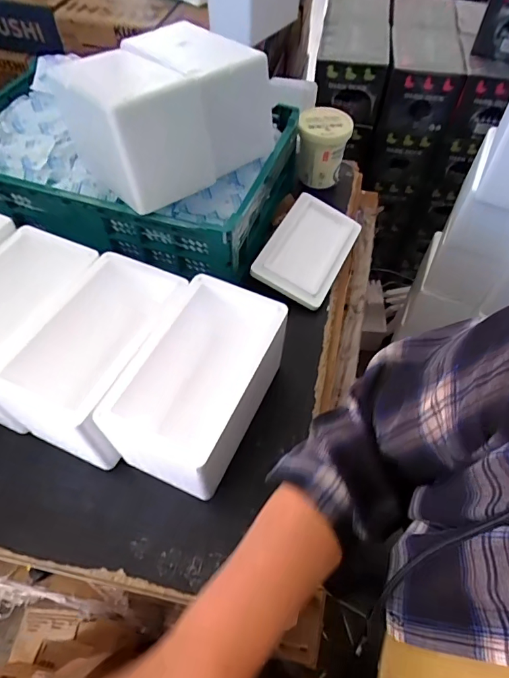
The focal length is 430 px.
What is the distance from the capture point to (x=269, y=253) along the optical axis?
0.785 meters

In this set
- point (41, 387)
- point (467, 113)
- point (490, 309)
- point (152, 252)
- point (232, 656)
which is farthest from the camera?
point (467, 113)

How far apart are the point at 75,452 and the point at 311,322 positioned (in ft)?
1.530

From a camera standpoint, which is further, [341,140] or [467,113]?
[467,113]

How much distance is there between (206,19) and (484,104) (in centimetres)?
73.9

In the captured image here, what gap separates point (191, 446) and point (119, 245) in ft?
1.310

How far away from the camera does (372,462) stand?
314mm

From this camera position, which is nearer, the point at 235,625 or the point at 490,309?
the point at 235,625

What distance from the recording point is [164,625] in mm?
629

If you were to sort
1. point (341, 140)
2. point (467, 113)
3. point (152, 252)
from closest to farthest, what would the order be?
point (152, 252), point (341, 140), point (467, 113)

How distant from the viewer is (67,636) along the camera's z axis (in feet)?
2.893

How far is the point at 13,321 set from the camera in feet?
1.957

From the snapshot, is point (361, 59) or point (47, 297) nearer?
point (47, 297)

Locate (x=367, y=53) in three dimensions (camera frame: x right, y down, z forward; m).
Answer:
(0.283, -0.710, 1.081)

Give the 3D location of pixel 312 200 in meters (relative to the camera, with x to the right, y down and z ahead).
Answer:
(0.120, -0.282, 0.881)

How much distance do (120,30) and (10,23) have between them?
0.323 meters

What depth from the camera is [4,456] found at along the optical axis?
60.4cm

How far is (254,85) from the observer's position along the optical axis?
71.9cm

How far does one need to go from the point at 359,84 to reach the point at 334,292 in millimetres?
664

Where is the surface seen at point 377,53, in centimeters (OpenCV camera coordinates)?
(31.1, -71.7, 109.0)

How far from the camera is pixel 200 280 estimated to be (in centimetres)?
62.0

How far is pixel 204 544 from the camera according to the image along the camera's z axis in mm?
560

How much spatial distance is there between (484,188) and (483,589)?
0.779 m
